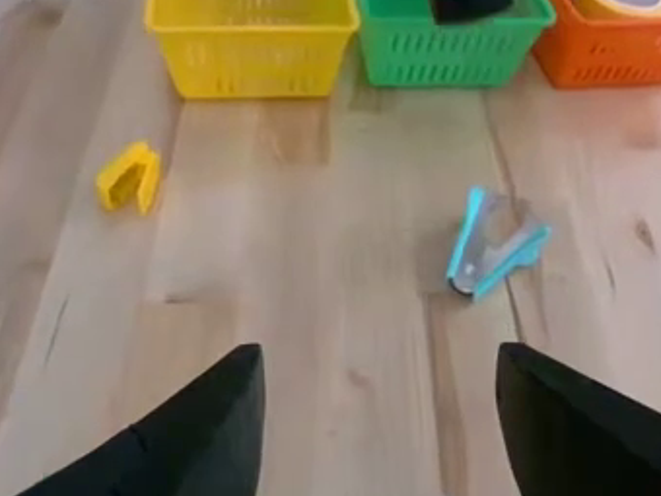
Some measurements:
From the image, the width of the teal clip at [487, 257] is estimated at 4 centimetres.
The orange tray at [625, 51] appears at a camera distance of 38 centimetres.
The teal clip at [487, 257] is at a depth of 31 centimetres.
